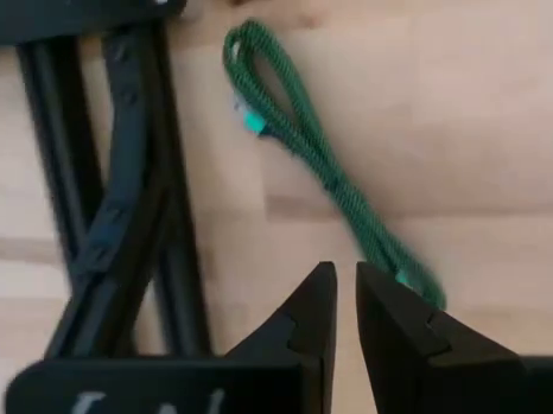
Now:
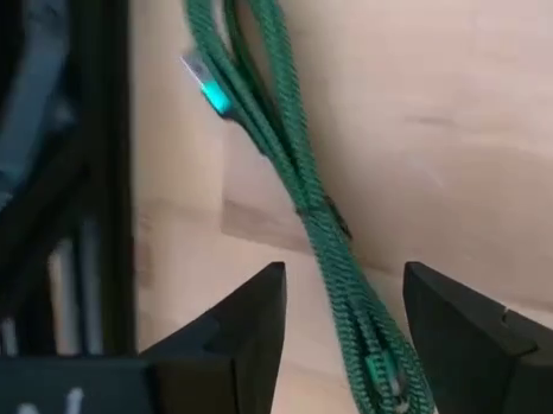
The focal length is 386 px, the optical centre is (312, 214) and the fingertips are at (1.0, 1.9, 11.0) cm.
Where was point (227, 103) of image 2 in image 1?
[263, 125]
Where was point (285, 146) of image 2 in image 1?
[312, 143]
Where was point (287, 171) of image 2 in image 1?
[316, 160]
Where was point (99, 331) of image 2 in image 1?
[185, 324]
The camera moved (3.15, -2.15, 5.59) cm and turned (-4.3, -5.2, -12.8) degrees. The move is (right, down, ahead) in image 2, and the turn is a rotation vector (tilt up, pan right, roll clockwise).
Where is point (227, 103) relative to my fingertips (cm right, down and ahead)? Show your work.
Match in image 1: (263, 125)
Lens distortion: small
With the camera's turn undone = (263, 125) rotated by (4.3, 5.2, 12.8) degrees = (322, 90)
Parallax in x = 322 − 227 = 95 px
Pixels from centre = 322 − 312 = 10 px
Depth = (focal length × move right − pixels from centre × move ahead) ÷ parallax = (386 × 3.15 − 10 × 5.59) ÷ 95 = (1215.9 − 55.9) ÷ 95 = 1160 ÷ 95 = 12.2 cm
Right of the camera = (x − centre x) × depth ÷ focal length = (227 − 312) × 12.2 ÷ 386 = -2.7 cm
Down from the camera = (y − centre y) × depth ÷ focal length = (103 − 214) × 12.2 ÷ 386 = -3.5 cm
From the fingertips = (right, down, depth) − fingertips = (-2.7, -3.5, 12.2) − (1.0, 1.9, 11.0) = (-3.7, -5.4, 1.2) cm
Would closing now pinch that exact spot? no
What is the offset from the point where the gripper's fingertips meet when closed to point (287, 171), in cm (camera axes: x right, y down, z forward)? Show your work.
Match in image 1: (316, 160)
Lens distortion: small
With the camera's turn undone = (316, 160) rotated by (4.3, 5.2, 12.8) degrees = (367, 136)
Parallax in x = 367 − 287 = 80 px
Pixels from centre = 367 − 312 = 55 px
Depth = (focal length × move right − pixels from centre × move ahead) ÷ parallax = (386 × 3.15 − 55 × 5.59) ÷ 80 = (1215.9 − 307.45) ÷ 80 = 908.45 ÷ 80 = 11.4 cm
Right of the camera = (x − centre x) × depth ÷ focal length = (287 − 312) × 11.4 ÷ 386 = -0.7 cm
Down from the camera = (y − centre y) × depth ÷ focal length = (171 − 214) × 11.4 ÷ 386 = -1.3 cm
From the fingertips = (right, down, depth) − fingertips = (-0.7, -1.3, 11.4) − (1.0, 1.9, 11.0) = (-1.7, -3.2, 0.4) cm
Would closing now pinch that exact spot? no
